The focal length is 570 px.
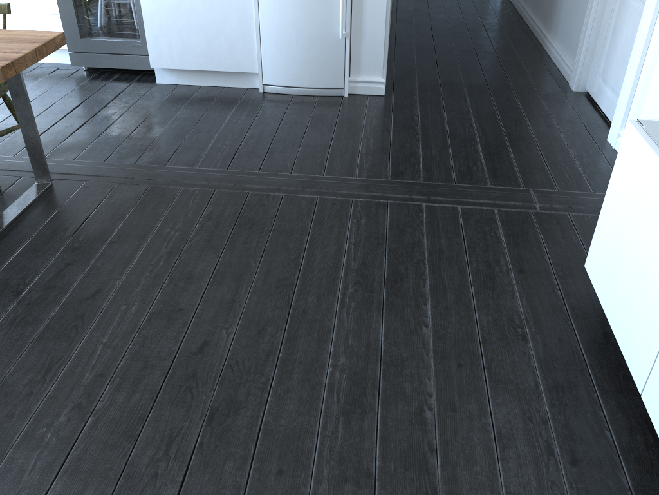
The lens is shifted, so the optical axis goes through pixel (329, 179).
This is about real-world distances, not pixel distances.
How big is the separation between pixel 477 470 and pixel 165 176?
2058 millimetres

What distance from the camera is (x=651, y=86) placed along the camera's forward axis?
2.49 m

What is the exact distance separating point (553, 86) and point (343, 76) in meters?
1.57

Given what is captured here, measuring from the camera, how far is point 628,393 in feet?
5.93

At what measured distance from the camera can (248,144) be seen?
10.8ft

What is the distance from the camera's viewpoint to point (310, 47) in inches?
149

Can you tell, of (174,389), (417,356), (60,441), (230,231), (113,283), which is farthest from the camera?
(230,231)

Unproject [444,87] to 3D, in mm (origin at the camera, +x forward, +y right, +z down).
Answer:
(4122, 835, -667)

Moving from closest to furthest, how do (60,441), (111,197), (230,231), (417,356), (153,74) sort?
(60,441) → (417,356) → (230,231) → (111,197) → (153,74)

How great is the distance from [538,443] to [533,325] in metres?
0.49

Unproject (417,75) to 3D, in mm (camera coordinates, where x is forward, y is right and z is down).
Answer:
(4337, 677, -796)

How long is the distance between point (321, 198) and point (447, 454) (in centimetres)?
142

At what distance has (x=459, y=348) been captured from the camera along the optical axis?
1966mm

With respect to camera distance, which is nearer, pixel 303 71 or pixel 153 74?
pixel 303 71

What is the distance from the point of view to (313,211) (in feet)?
8.87

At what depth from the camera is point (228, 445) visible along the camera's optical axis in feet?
5.38

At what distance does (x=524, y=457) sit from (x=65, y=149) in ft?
9.18

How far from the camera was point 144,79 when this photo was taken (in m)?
4.23

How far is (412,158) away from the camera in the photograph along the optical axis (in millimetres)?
3177

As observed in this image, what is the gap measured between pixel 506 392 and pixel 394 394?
1.18 feet

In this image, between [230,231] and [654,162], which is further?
[230,231]

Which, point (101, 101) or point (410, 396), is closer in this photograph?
point (410, 396)

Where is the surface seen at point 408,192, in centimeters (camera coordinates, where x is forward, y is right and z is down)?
(285, 40, 6)
